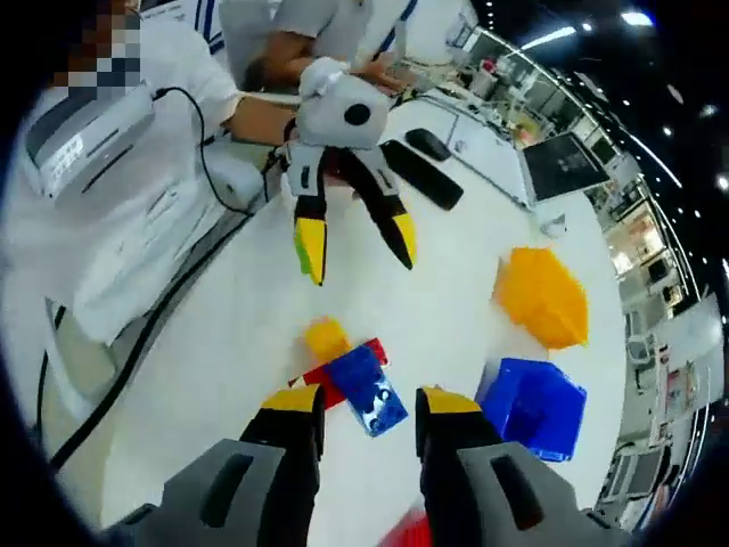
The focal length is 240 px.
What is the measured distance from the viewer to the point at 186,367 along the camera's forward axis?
6.85 inches

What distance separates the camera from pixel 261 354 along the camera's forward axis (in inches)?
8.17

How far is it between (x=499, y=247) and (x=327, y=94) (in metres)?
0.365

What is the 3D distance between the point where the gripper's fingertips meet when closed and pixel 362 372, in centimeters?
3.4

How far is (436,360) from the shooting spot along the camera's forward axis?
26.0cm

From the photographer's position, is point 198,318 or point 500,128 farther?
point 500,128

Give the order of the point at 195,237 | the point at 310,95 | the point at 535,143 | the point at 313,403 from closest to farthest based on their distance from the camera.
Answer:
the point at 313,403, the point at 310,95, the point at 195,237, the point at 535,143

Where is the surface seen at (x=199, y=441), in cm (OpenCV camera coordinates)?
(-16.7, 16.4, 14.7)

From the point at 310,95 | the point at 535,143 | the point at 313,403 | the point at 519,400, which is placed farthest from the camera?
the point at 535,143

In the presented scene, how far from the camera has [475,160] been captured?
48.8cm

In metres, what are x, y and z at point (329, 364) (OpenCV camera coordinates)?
(-0.028, 0.062, 0.157)

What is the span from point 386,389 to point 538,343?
0.326m

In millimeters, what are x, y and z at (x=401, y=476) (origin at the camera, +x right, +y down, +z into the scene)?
(34, 219, 191)

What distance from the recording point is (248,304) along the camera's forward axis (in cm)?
22.3

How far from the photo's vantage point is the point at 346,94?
5.87 inches

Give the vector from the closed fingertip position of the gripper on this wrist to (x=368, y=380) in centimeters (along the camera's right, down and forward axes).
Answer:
(-1.2, 1.6, 2.6)

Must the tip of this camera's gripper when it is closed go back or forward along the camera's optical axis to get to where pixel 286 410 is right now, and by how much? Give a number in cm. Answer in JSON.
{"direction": "back", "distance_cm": 5.2}

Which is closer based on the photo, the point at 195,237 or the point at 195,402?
the point at 195,402

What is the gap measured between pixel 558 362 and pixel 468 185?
1.300ft

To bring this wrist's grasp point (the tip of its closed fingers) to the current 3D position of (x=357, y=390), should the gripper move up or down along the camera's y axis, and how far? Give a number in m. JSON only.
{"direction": "down", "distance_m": 0.022}

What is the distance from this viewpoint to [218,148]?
371 millimetres

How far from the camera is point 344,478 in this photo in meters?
0.177

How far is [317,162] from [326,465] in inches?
11.28

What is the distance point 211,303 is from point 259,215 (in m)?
0.122

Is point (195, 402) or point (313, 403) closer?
point (313, 403)

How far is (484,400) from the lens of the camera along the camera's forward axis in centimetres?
25.2

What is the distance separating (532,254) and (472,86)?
5340 millimetres
